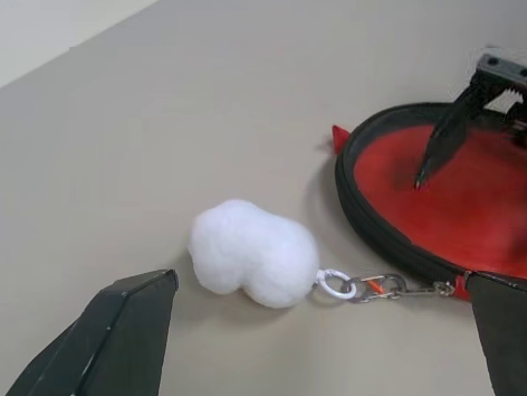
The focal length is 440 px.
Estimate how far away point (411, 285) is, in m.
0.224
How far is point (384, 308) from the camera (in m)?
0.216
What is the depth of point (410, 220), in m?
0.244
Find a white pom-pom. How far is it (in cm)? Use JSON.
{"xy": [246, 247], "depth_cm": 19.3}
